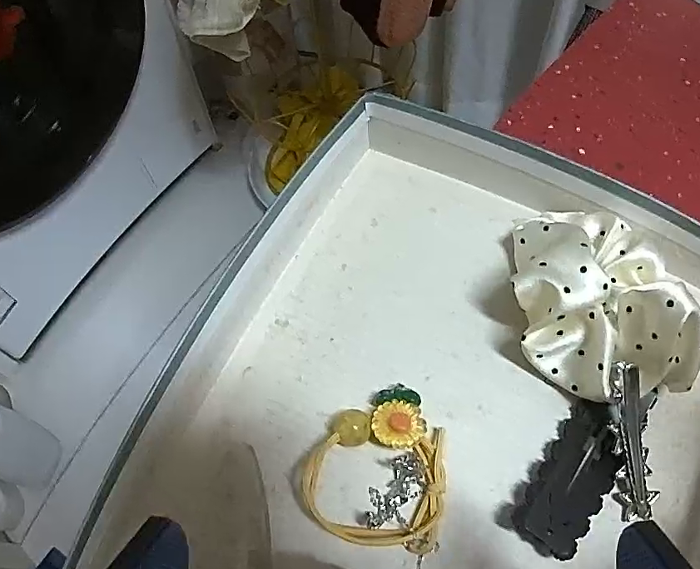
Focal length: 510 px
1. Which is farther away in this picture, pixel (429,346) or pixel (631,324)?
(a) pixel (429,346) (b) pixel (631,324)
(a)
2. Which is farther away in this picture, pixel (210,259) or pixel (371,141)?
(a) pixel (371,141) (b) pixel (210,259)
(b)
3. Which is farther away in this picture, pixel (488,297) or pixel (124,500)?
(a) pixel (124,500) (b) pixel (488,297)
(b)
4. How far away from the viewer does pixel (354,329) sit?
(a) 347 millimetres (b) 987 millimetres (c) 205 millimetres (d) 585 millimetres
(c)
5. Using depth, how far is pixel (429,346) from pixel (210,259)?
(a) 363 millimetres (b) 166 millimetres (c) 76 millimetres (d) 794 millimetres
(d)
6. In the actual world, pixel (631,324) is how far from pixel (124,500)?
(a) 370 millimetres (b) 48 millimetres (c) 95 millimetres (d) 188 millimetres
(d)
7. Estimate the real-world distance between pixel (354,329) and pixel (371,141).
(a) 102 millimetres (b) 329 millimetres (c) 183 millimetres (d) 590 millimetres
(a)
